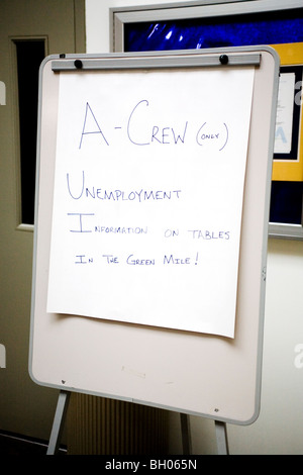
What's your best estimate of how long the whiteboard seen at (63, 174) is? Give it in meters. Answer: Approximately 1.022m.
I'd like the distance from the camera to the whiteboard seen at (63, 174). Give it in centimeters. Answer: Roughly 195.8cm.
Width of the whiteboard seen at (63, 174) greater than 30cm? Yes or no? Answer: Yes
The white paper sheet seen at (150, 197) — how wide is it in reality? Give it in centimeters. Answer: Looks like 54.2cm.
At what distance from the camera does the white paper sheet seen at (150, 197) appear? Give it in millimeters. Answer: Estimated at 1879mm.
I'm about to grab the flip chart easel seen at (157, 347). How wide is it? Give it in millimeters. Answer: Somewhere near 666mm.
